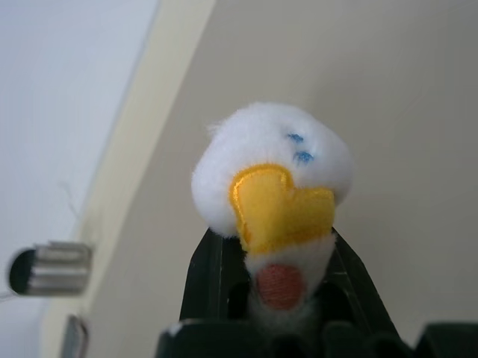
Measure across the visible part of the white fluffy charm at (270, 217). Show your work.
Actual size ≈ 3.1 cm
Edge pixels: (194, 200), (331, 232)
Apparent size = √((331 − 194)² + (232 − 200)²) = 141 px
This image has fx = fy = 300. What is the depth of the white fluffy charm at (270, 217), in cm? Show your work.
Distance from the camera = focal length × actual size / apparent size = 300 × 3.1 / 141 = 6.6 cm
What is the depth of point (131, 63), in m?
0.526
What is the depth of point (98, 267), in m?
0.477
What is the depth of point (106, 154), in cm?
57.7
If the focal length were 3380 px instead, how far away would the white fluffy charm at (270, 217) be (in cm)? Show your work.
Distance from the camera = focal length × actual size / apparent size = 3380 × 3.1 / 141 = 74.3 cm
